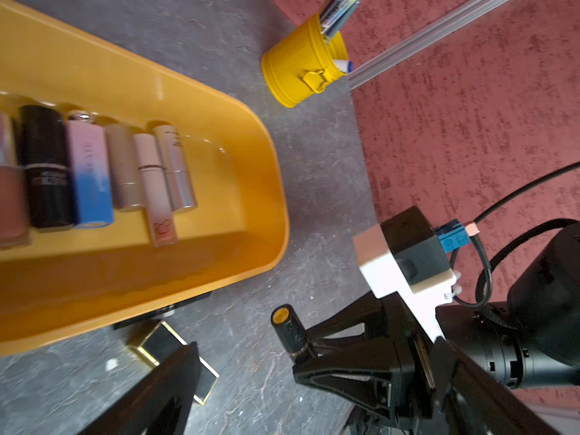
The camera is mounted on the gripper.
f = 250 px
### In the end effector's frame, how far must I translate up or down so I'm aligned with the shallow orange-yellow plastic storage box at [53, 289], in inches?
down by 0.9

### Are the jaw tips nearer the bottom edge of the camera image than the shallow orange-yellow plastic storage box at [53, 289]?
yes

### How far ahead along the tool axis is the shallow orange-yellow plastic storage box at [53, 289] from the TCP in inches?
2.4

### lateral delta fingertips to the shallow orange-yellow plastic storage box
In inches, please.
left by 6.8

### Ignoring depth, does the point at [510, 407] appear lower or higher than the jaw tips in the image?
lower

